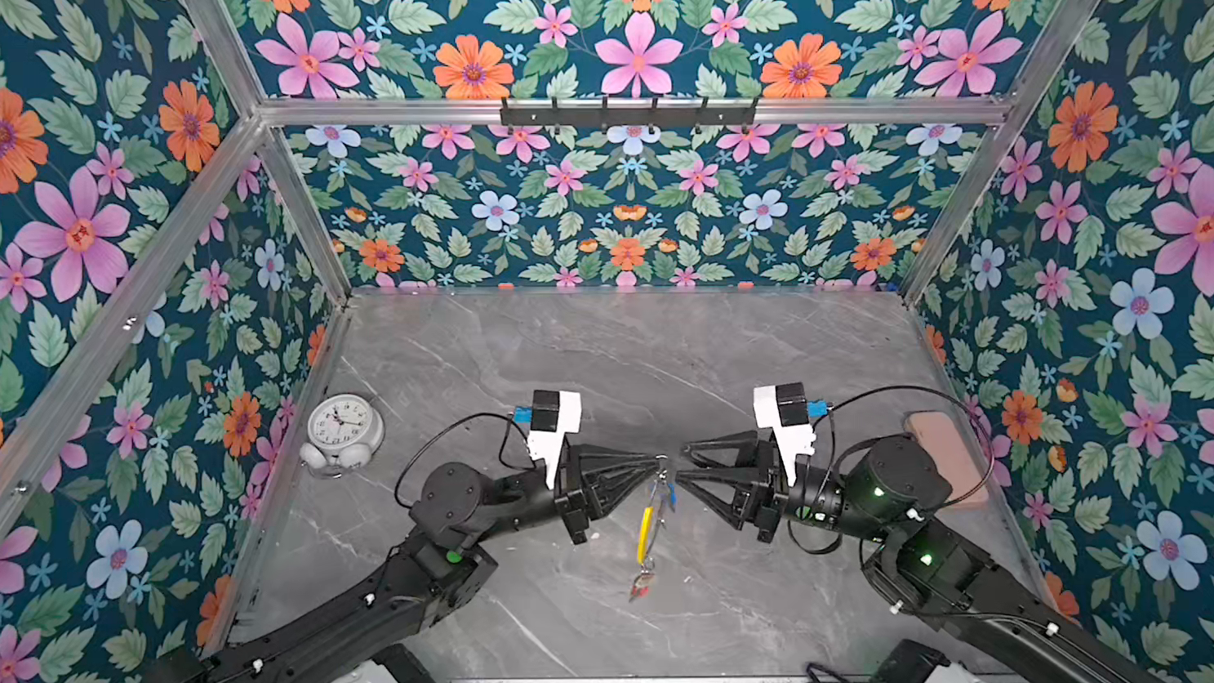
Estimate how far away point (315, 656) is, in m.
0.47
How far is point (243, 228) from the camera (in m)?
0.95
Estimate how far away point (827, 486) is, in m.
0.57
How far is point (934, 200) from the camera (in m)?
1.11
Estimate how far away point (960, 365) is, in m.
1.12
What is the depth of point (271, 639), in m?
0.47
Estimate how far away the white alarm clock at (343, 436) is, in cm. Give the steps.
True size ≈ 12.1 cm
Edge pixels: (307, 423), (379, 449)
Size in the image = √((379 - 307)² + (449 - 423)²) = 77 px
Focal length ≈ 600 px
Distance from the camera = focal length · true size / size in the image = 600 · 12.1 / 77 = 94.3 cm
